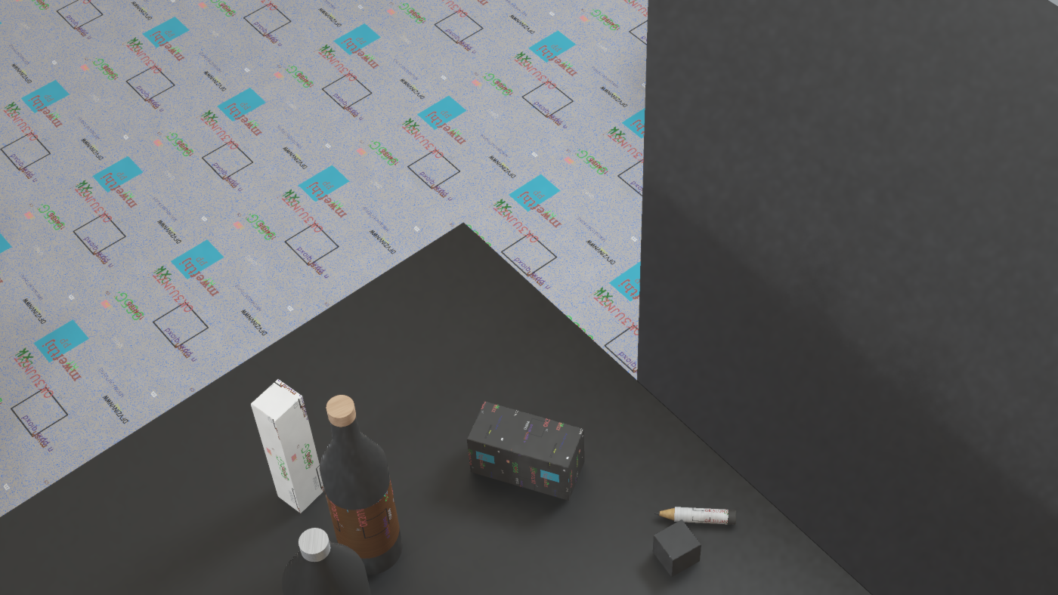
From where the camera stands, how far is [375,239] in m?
3.350

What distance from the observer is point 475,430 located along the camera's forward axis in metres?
1.983

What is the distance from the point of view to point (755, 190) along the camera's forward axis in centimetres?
232.8

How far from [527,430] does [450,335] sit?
243 mm

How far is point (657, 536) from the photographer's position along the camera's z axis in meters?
1.922

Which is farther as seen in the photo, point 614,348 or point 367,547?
point 614,348

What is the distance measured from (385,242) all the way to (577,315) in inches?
17.38

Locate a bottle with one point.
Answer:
[360, 490]

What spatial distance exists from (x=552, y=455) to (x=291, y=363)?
408 mm

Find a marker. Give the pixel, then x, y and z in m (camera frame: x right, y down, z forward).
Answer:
[700, 515], at (0.208, 0.264, 1.965)

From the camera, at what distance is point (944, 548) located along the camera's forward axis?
2444mm

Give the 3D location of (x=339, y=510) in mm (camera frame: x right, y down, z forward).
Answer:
(-215, 243, 1842)

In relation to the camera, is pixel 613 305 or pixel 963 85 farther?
pixel 613 305

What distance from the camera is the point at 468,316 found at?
219.0 centimetres

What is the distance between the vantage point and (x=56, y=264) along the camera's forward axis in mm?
3338

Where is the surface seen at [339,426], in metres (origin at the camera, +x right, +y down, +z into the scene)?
(-0.204, 0.139, 1.743)

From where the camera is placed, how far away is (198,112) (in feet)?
11.818

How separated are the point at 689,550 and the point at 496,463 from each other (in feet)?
0.863

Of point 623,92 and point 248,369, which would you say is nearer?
point 248,369
